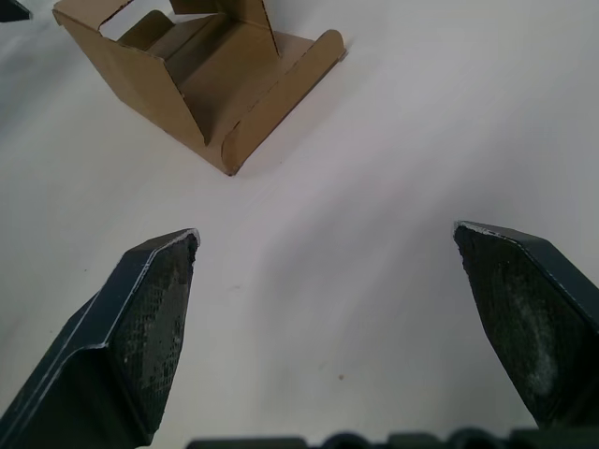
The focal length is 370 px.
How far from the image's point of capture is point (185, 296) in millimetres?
92

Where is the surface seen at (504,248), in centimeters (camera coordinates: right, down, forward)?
(4.5, 0.6, 8.0)

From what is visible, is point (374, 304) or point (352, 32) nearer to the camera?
point (374, 304)

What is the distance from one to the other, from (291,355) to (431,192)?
89 millimetres

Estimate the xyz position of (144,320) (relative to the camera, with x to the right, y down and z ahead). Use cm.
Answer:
(-2.8, 1.8, 6.7)

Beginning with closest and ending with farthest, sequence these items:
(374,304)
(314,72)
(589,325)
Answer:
1. (589,325)
2. (374,304)
3. (314,72)

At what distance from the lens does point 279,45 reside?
227 millimetres

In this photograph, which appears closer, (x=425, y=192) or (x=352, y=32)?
(x=425, y=192)

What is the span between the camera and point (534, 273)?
0.069m

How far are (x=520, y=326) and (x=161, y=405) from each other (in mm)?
75

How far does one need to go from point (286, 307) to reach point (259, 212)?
0.051 metres

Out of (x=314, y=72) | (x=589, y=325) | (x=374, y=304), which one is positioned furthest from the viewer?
(x=314, y=72)

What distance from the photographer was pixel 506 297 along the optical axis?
0.078 m

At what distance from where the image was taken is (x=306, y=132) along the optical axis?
19.6 cm

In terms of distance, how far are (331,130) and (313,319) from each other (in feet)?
0.325

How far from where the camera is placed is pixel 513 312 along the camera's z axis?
76 mm

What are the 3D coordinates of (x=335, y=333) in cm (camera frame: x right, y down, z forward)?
(1.4, 4.3, 14.0)

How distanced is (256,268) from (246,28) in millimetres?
174

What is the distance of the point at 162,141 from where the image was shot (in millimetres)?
227

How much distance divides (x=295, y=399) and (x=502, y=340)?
3.17 inches

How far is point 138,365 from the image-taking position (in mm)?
65

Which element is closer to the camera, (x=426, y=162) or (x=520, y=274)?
(x=520, y=274)

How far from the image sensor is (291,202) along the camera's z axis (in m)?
0.176
